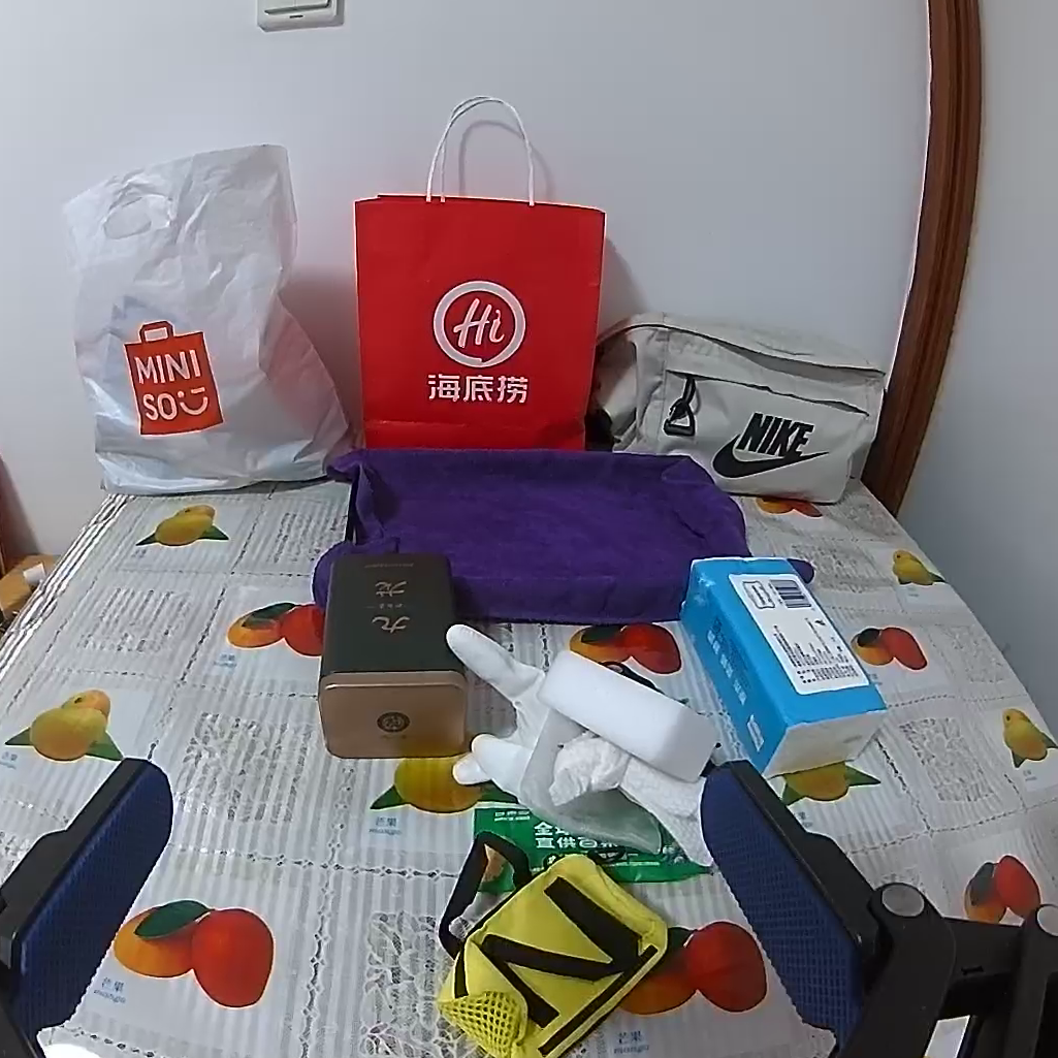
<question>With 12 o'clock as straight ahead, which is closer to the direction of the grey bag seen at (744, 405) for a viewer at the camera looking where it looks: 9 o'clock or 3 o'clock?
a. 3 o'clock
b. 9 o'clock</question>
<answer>a. 3 o'clock</answer>
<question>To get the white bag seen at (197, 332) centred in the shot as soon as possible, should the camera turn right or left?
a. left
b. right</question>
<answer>a. left</answer>
